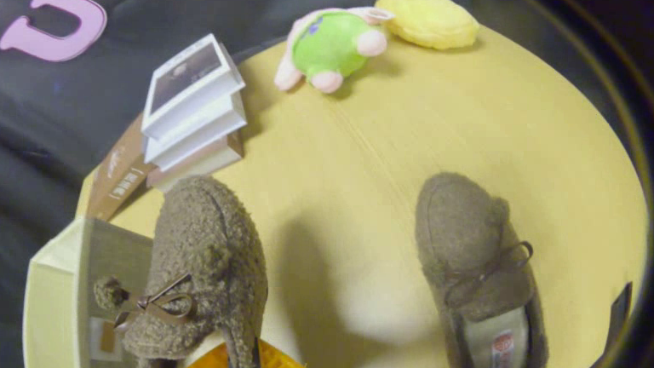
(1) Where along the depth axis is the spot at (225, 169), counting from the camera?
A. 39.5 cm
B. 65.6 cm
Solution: A. 39.5 cm
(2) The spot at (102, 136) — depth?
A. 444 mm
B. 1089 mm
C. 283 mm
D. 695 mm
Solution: D. 695 mm
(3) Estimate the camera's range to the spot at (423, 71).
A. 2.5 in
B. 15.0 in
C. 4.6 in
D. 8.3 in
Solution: B. 15.0 in
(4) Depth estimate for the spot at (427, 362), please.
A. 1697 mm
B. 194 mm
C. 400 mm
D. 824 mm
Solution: B. 194 mm
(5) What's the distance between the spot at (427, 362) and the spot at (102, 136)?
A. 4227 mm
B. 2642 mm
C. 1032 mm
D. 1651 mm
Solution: C. 1032 mm
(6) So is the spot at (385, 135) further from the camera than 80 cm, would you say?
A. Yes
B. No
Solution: B. No
